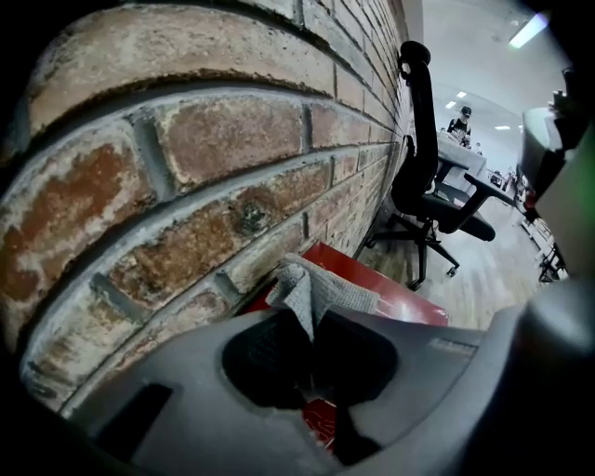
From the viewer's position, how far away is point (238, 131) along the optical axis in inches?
2.79

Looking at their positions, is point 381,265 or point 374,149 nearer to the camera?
point 374,149

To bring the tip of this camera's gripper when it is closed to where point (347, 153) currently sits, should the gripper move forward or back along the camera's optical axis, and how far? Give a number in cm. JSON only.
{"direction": "forward", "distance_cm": 9.4}

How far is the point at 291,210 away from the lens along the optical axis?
148mm

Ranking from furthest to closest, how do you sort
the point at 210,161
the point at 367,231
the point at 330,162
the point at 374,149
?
the point at 367,231 > the point at 374,149 > the point at 330,162 > the point at 210,161

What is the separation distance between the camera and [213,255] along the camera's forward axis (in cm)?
9.2

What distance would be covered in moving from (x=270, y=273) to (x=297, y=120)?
6.33 inches

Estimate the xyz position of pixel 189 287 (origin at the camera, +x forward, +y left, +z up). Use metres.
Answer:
(0.082, 0.080, -0.038)

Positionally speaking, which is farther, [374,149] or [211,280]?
[374,149]

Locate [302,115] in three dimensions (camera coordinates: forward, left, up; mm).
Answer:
(103, -2, 108)

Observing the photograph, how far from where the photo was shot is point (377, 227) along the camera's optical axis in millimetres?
1062

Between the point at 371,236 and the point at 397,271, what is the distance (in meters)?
0.28

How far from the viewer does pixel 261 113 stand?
0.08m

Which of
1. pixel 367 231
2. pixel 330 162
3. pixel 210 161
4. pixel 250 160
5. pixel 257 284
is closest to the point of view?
pixel 210 161

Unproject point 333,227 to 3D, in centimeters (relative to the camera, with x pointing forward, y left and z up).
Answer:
(28.0, -6.7, 1.7)

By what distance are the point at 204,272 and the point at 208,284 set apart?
1.4 centimetres

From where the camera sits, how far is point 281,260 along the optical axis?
169 millimetres

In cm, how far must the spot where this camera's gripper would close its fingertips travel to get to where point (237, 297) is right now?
7.5

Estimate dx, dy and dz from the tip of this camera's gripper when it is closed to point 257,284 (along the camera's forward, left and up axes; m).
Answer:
(0.039, 0.055, -0.001)

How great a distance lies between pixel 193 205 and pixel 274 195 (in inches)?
2.62

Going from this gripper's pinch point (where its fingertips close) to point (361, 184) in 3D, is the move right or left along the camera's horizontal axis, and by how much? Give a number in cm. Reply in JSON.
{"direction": "right", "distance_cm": 15.4}

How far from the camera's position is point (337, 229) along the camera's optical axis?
1.020 feet

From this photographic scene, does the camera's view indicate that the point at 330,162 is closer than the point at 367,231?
Yes

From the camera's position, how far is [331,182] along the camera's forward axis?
19.8 centimetres

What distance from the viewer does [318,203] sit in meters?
0.19

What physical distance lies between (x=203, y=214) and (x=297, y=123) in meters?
0.10

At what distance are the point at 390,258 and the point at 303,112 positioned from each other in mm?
951
